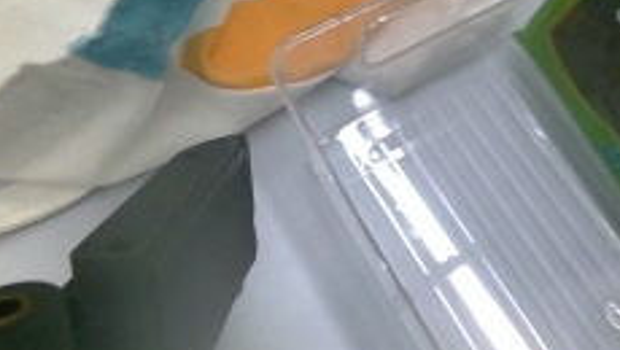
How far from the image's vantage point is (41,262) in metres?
0.257

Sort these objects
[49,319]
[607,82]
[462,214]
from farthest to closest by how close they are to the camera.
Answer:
[462,214], [607,82], [49,319]

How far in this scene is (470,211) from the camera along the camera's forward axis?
0.237 meters

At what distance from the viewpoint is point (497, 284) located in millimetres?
225

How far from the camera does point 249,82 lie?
242 mm

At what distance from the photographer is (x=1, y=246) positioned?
0.861 ft

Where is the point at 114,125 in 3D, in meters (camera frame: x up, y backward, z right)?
(0.020, -0.237, -0.072)

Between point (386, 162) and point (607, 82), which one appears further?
point (386, 162)

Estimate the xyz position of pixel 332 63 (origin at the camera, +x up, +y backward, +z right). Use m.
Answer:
(0.048, -0.251, 0.010)

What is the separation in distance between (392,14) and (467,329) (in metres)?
0.135

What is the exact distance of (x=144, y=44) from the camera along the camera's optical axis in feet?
0.649

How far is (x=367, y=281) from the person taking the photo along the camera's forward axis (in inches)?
9.21

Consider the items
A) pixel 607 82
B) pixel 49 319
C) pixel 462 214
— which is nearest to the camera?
pixel 49 319

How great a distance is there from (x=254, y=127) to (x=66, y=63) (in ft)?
0.289

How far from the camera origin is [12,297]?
71 mm

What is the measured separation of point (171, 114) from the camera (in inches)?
9.76

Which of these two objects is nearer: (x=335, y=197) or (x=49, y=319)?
(x=49, y=319)

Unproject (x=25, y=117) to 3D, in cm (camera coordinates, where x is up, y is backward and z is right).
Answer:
(2.1, -22.2, -9.7)

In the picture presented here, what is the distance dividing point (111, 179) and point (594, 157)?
0.663 ft

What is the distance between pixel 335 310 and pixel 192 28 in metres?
0.121

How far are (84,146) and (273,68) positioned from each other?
77 mm

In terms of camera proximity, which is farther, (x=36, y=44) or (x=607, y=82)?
(x=36, y=44)

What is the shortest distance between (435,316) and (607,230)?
0.259ft
